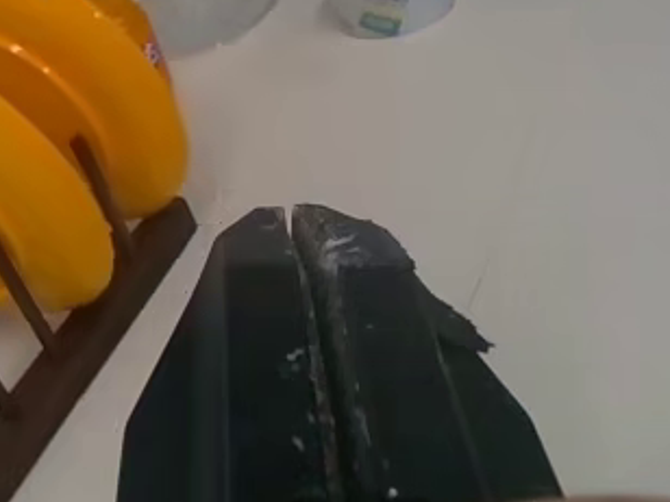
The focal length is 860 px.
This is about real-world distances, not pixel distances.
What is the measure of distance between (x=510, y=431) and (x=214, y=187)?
1.568 feet

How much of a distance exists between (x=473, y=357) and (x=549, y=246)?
37.3 centimetres

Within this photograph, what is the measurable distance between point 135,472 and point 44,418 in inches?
13.84

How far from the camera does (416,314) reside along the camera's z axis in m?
0.07

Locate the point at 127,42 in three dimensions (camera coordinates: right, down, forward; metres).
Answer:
(-0.099, -0.100, 0.397)

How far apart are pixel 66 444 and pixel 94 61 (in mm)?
180

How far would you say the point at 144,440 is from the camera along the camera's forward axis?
6.7cm

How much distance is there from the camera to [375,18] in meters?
0.64

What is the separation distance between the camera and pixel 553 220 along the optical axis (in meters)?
0.45

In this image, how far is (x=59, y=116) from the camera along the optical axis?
1.352 feet

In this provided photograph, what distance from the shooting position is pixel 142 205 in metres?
0.46

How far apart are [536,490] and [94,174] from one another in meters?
0.39

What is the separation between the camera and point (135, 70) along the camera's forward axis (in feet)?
1.32

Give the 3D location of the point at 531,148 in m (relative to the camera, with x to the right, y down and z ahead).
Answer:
(0.109, -0.058, 0.496)

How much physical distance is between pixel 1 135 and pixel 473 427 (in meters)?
0.31

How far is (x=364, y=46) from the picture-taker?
62.9 cm

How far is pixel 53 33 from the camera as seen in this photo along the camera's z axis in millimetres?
383

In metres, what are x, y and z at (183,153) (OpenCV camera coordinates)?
(-0.081, -0.052, 0.454)
